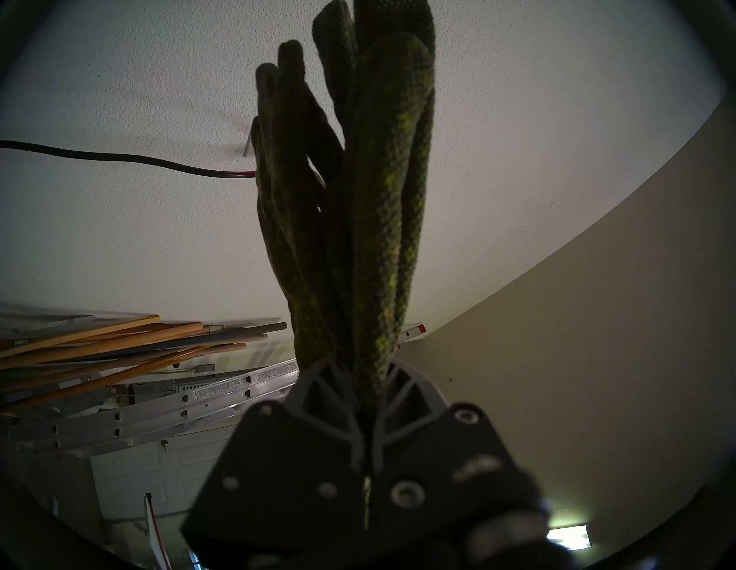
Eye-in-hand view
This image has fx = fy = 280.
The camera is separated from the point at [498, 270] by 67.1 inches.
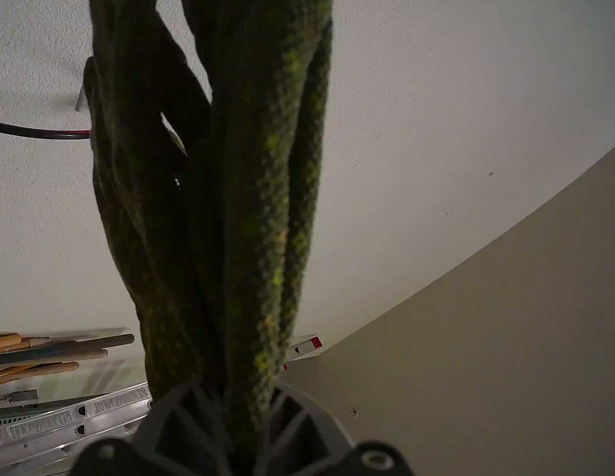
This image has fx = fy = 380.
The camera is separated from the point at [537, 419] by 68.8 inches.
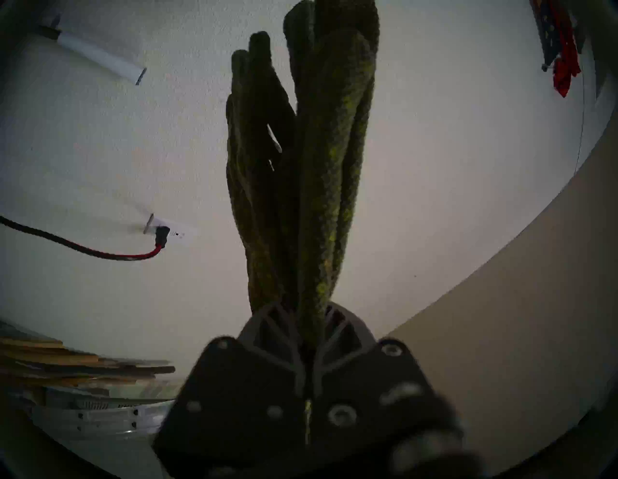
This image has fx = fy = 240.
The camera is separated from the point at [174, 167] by 17.7 inches.
